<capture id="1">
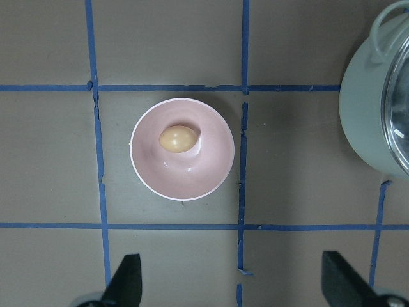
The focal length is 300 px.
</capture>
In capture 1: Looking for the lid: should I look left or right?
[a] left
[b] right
b
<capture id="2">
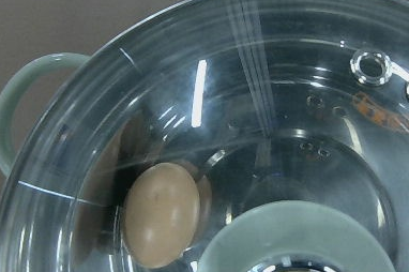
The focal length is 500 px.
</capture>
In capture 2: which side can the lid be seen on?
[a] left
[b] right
b
